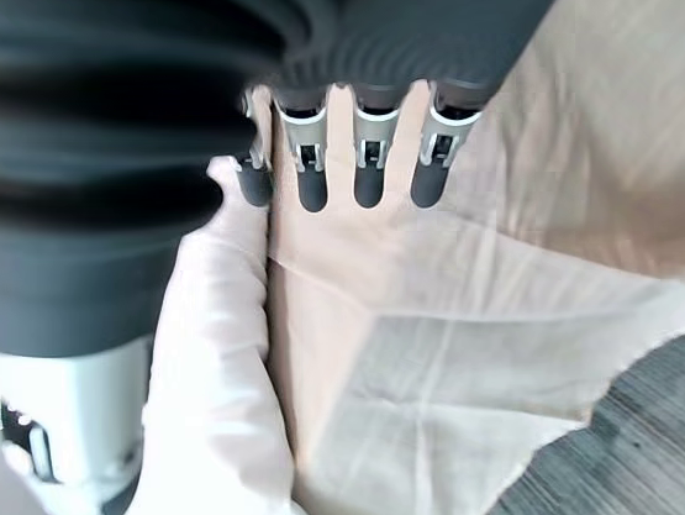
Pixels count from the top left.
How much farther than the point at column 137, row 351 is the point at column 615, row 301 from the camera?
A) 21.0 cm
B) 7.9 cm
C) 12.9 cm
D) 34.4 cm
-> A) 21.0 cm
How much farther than the point at column 449, row 161 is the point at column 675, row 495 from the camera?
A) 9.9 cm
B) 19.5 cm
C) 38.3 cm
D) 5.1 cm
-> C) 38.3 cm
How much farther than the point at column 480, row 95 is the point at column 484, row 211 from the camera?
A) 19.0 cm
B) 9.3 cm
C) 38.7 cm
-> A) 19.0 cm
